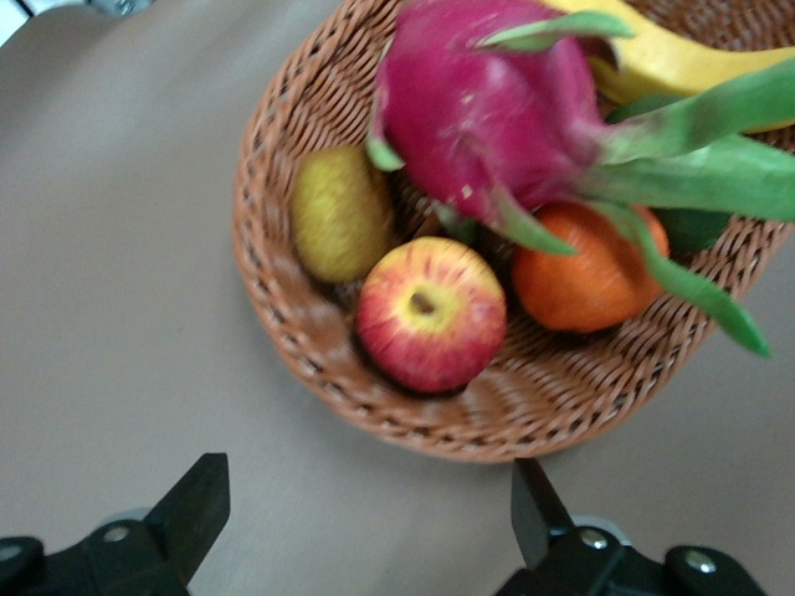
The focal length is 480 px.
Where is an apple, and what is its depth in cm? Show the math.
Position in the image: (431, 317)
Endpoints: (379, 261), (484, 366)
Apparent span = sqrt((484 - 379)^2 + (366 - 261)^2) = 148 px
Actual span: about 6.7 cm
Depth = focal length * actual span / apparent span = 480 * 6.7 / 148 = 21.7 cm
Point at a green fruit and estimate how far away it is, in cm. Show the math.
Position in the image: (340, 204)
Endpoints: (334, 146), (350, 279)
Apparent span = sqrt((350 - 334)^2 + (279 - 146)^2) = 134 px
Actual span: about 6.4 cm
Depth = focal length * actual span / apparent span = 480 * 6.4 / 134 = 22.9 cm
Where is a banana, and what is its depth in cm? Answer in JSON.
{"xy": [658, 61], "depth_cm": 26.1}
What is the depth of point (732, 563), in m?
0.10
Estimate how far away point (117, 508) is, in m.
0.27
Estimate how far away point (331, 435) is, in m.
0.28
